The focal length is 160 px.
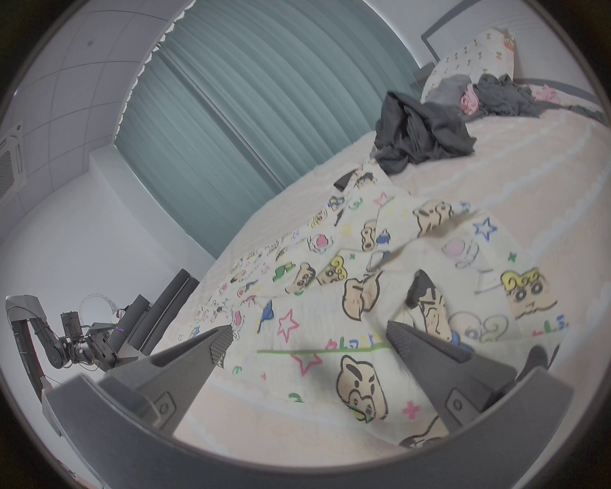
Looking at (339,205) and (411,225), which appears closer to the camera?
(411,225)

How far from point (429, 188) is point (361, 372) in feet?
0.795

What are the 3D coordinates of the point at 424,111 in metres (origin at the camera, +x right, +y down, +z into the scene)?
(0.214, -0.236, 0.199)

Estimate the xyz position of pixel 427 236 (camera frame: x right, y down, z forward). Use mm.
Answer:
(117, -9, 135)

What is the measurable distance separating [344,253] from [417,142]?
253 mm

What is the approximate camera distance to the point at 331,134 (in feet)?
4.096

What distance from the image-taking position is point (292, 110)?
116.3 centimetres

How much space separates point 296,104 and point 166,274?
2.430m

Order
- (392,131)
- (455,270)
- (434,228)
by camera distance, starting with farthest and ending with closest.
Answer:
(392,131)
(434,228)
(455,270)

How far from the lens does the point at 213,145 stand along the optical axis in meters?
1.397

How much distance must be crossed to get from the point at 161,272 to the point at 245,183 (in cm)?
160.4

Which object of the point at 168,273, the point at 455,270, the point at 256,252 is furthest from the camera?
the point at 168,273

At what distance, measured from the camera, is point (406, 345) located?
0.209ft

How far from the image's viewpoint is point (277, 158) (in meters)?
1.431

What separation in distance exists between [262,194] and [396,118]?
1.583 meters

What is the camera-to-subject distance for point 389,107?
24.2cm

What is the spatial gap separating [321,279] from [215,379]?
0.207 metres

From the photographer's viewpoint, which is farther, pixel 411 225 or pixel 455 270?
pixel 411 225

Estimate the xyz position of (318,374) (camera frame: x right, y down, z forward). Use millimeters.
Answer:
(10, 95, 101)

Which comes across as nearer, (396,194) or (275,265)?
(396,194)

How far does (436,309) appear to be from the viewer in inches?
3.38

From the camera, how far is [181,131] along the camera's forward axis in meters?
1.280

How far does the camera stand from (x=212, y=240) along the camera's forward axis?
217.0cm
